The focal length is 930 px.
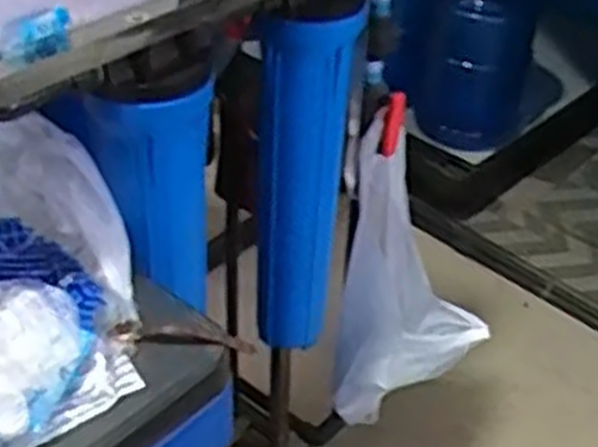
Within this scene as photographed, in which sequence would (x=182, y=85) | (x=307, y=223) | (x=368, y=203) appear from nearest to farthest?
(x=182, y=85)
(x=307, y=223)
(x=368, y=203)

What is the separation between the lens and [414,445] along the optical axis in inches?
68.75

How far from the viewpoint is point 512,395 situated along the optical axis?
1.84 m

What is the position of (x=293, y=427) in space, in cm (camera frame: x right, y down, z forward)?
(-1.1, 36.8, 166.7)

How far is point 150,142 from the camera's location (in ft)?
2.86

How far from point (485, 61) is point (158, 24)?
4.946 feet

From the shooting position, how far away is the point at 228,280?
1543mm

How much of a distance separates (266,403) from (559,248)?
0.97m

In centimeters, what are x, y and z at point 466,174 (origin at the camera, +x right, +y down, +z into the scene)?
(42.3, -12.4, 235.5)

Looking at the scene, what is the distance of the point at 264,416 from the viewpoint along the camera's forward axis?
1639 millimetres

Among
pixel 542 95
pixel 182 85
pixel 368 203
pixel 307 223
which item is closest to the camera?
pixel 182 85

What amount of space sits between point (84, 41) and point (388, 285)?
66.9 cm

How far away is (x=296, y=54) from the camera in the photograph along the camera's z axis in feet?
3.39

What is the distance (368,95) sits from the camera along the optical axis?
3.897 ft

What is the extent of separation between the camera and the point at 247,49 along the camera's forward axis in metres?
1.26

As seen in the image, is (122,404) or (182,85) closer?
(122,404)

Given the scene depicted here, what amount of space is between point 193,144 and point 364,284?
49.5 centimetres

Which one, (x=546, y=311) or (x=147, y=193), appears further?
(x=546, y=311)

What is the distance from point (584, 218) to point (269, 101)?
1.50m

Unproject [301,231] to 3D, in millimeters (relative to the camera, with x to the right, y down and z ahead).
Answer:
(3, 11, 1197)

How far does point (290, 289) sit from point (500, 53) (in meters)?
1.16

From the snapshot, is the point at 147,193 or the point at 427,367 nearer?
the point at 147,193

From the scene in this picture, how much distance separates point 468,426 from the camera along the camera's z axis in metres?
1.76
